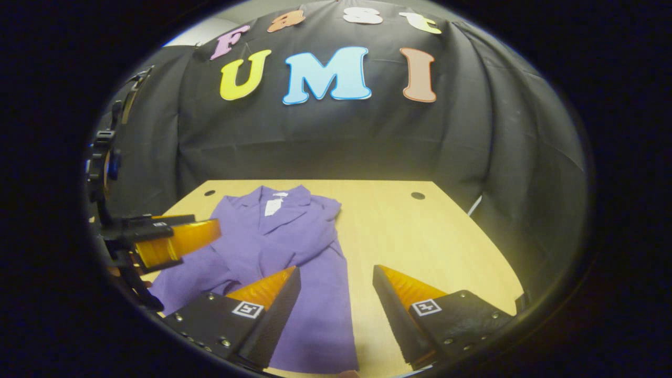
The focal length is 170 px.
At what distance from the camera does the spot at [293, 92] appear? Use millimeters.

538

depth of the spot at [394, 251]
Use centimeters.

32.4

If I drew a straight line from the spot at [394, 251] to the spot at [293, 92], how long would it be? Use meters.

0.695

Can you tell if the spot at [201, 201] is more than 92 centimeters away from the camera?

nope

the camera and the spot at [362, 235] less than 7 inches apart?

nope

